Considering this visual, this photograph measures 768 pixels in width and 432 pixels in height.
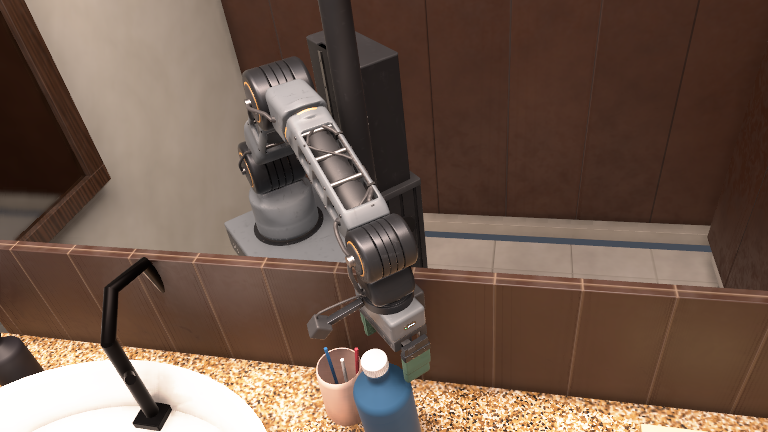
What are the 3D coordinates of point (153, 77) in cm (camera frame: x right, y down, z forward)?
(-74.0, -44.5, 185.7)

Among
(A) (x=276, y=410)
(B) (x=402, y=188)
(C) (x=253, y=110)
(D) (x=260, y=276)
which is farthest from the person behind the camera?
(B) (x=402, y=188)

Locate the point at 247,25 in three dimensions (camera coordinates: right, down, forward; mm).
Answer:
(-538, -751, 2279)

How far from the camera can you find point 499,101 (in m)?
2.257

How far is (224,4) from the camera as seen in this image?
7.360 ft

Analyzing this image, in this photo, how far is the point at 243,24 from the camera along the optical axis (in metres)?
2.279

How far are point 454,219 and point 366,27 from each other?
0.934m

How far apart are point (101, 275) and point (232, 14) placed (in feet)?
5.057

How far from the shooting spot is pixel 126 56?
1.728 meters

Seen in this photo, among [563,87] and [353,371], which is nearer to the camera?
[353,371]

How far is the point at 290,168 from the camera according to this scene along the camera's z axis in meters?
1.169

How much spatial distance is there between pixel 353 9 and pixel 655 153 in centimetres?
128.9

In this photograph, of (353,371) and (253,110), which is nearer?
(253,110)

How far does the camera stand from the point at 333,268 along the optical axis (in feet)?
2.913

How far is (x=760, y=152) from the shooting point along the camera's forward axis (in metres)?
1.794

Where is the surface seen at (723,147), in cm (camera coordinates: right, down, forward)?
(128.1, -25.9, 218.3)

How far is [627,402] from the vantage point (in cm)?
92.7

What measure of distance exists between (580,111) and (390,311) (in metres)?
1.730

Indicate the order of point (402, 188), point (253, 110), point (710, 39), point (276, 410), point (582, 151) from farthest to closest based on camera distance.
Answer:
point (582, 151) → point (710, 39) → point (402, 188) → point (276, 410) → point (253, 110)

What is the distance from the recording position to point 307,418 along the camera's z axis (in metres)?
0.967

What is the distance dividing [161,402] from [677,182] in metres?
2.091

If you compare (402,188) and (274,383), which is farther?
(402,188)

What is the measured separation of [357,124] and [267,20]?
1.407m
